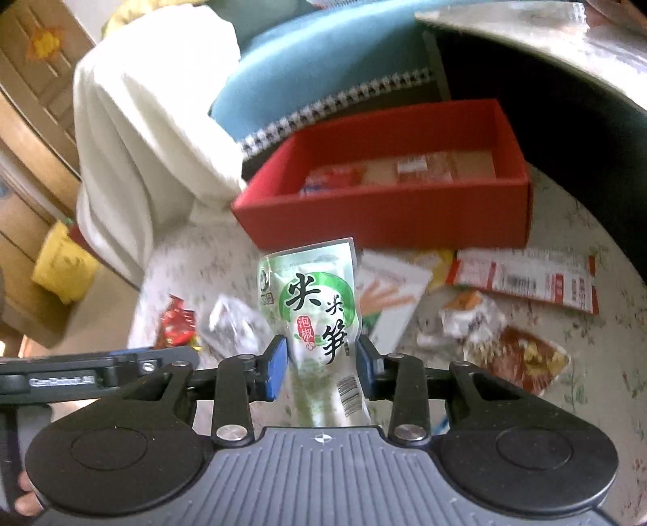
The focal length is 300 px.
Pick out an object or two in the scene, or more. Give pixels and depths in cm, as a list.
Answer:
- green bamboo-shoot pouch [318,319]: 12.6 cm
- red box [383,211]: 23.5 cm

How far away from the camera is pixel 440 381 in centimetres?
8.4

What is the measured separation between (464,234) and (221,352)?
24.5 cm

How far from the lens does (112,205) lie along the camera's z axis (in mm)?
424

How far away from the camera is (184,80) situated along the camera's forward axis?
33.8cm

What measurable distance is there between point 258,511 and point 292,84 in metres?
0.423

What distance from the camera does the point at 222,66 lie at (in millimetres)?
455

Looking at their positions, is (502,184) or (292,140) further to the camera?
(292,140)

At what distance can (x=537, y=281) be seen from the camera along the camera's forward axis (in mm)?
186

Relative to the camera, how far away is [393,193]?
0.716ft

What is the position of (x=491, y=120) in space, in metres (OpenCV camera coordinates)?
(0.199, -0.179, 0.281)

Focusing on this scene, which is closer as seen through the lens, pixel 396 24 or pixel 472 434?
pixel 472 434

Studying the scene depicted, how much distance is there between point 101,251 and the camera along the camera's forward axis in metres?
0.472

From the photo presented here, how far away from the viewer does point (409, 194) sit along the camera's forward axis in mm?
213

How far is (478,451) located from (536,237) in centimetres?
24.2

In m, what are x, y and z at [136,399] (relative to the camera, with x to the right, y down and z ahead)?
(-0.051, 0.035, 0.066)

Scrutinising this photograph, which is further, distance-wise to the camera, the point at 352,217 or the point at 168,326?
the point at 352,217

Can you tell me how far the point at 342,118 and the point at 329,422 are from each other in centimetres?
38.5
